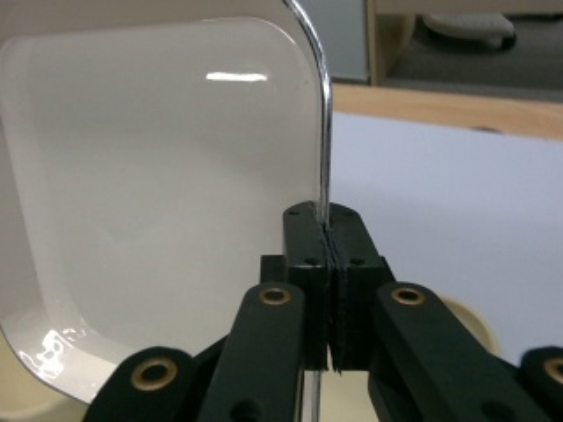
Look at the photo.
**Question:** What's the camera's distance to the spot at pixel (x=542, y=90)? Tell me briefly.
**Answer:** 54.2 inches, roughly.

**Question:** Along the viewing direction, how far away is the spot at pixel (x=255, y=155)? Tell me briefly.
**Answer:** Estimated at 5.5 inches.

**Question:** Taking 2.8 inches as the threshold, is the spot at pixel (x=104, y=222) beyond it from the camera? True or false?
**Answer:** True.

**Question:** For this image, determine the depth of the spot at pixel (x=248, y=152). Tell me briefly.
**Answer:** It's roughly 5.5 inches from the lens.

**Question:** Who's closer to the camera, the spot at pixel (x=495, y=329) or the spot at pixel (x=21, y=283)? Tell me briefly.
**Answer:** The spot at pixel (x=21, y=283).

